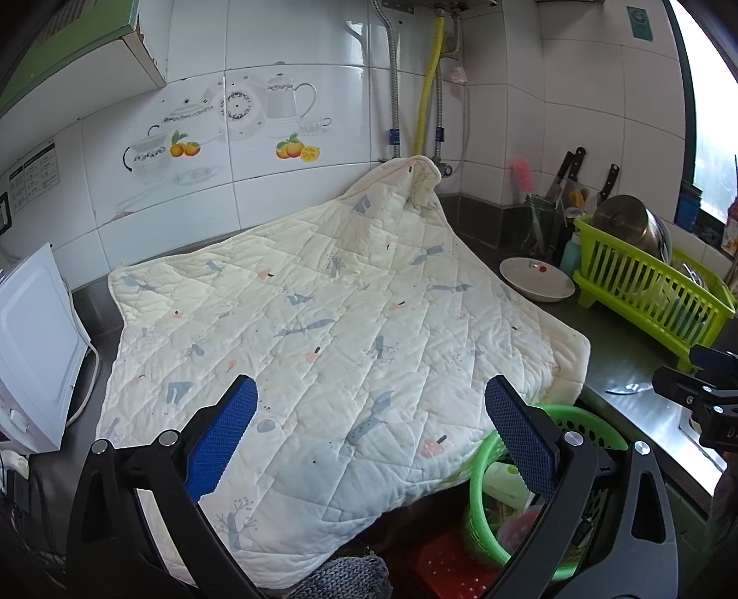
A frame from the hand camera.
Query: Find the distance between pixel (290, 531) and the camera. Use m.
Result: 0.197
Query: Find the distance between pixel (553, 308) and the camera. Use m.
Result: 0.502
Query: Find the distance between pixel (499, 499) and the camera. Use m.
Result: 0.313
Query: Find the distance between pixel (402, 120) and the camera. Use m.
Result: 0.615
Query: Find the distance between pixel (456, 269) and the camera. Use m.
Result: 0.586
